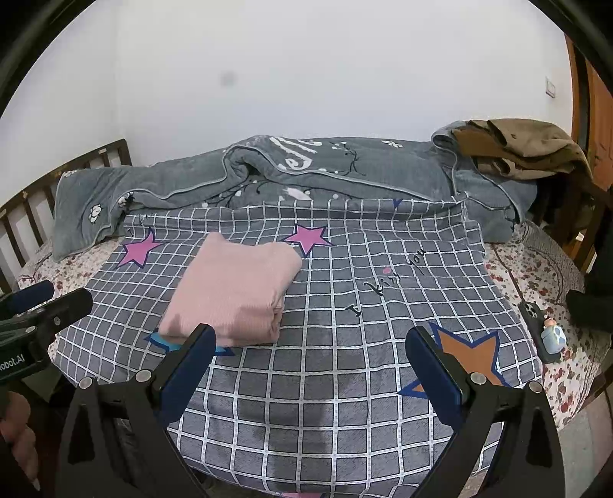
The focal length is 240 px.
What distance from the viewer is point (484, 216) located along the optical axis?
1.651 ft

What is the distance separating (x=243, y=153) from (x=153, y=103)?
2.609 feet

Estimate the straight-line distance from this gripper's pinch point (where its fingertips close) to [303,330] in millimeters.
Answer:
222

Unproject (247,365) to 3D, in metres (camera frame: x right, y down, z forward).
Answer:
(-0.087, 0.142, 0.294)

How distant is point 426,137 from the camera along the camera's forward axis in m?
0.794

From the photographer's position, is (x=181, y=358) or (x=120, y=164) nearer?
(x=181, y=358)

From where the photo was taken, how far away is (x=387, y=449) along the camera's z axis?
0.208m

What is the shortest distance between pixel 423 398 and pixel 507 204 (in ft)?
1.901

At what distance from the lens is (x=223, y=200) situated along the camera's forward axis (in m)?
0.622

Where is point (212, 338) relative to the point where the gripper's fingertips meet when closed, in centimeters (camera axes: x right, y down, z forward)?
(-4.9, 0.1, -2.6)

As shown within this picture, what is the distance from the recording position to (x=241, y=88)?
764 millimetres

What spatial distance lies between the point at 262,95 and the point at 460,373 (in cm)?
104.9

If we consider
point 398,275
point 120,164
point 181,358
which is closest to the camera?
point 181,358

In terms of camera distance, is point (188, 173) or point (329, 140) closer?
point (188, 173)

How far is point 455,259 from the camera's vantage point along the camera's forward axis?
0.471 m

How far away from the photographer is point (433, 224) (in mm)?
580

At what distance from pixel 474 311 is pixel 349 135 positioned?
2.602 ft

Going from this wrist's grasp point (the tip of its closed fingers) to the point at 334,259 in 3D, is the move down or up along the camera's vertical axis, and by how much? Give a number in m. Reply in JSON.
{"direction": "up", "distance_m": 0.040}

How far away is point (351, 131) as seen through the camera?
2.744ft

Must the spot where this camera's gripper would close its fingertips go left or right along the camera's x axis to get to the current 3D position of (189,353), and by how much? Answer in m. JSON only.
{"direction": "left", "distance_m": 0.051}

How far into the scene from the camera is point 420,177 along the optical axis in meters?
0.579

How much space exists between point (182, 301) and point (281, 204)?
1.217 feet

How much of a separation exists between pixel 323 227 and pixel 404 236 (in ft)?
0.683

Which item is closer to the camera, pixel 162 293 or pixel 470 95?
pixel 162 293

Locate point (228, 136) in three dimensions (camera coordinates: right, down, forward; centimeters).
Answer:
(-36.8, -55.3, 89.7)

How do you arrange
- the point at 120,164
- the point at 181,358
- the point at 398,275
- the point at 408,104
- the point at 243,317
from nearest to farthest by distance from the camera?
the point at 181,358 → the point at 243,317 → the point at 398,275 → the point at 408,104 → the point at 120,164

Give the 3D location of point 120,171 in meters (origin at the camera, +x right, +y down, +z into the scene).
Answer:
(-0.793, -0.373, 0.688)
